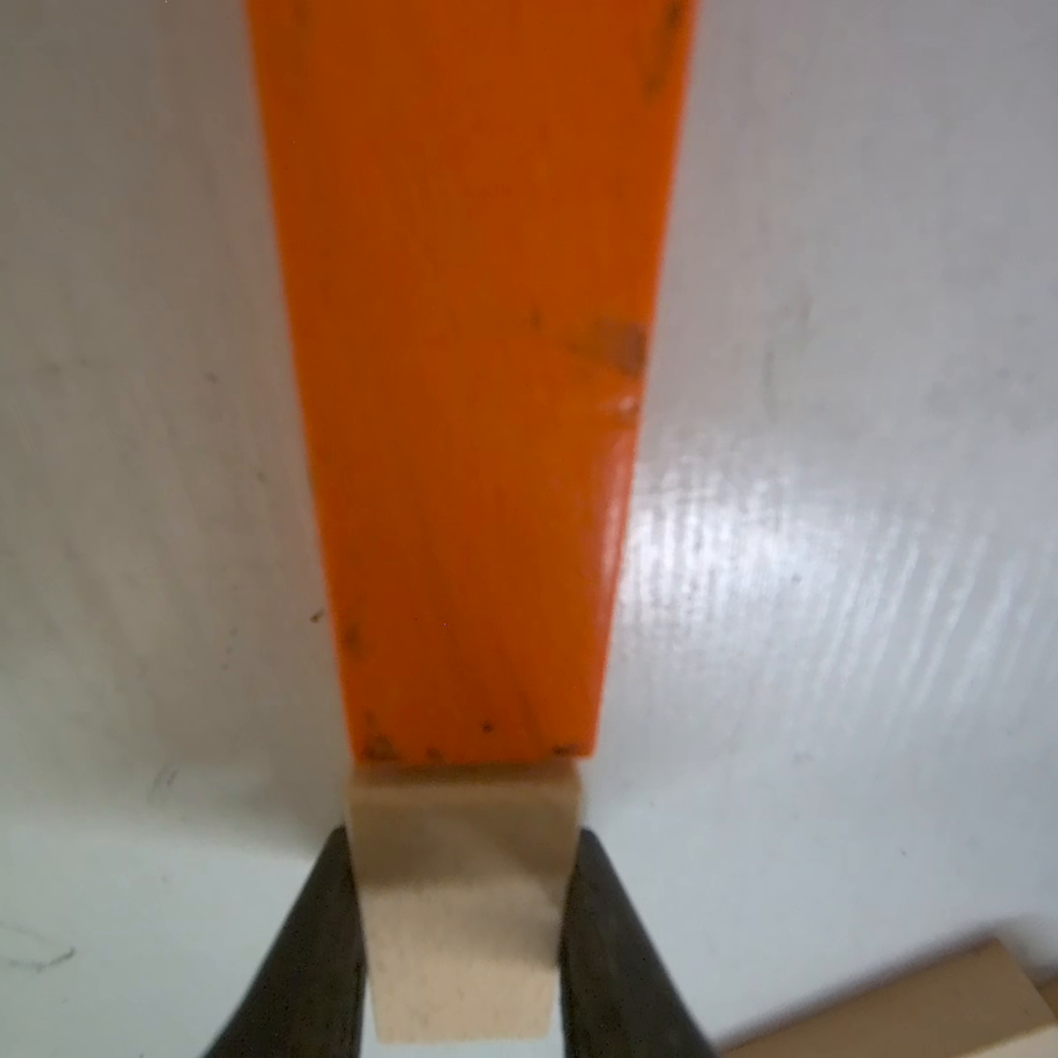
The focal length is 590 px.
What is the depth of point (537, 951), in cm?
8.4
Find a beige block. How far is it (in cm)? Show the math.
Location: (463, 839)
Endpoints: (361, 906), (564, 899)
Apparent size = sqrt((564 - 361)**2 + (906 - 899)**2) = 203 px
Real size ~ 2.7 cm
Distance from the camera = focal length * real size / apparent size = 590 * 2.7 / 203 = 7.8 cm
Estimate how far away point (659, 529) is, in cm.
7.0
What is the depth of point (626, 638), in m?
0.078
